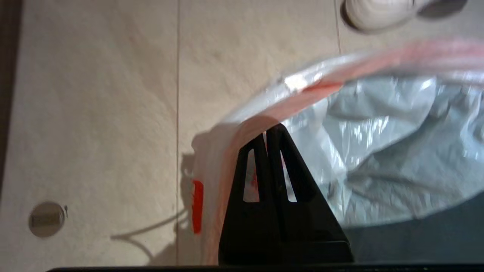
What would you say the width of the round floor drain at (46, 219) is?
Approximately 6.4 centimeters
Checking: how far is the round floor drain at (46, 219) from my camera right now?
Approximately 45.1 centimeters
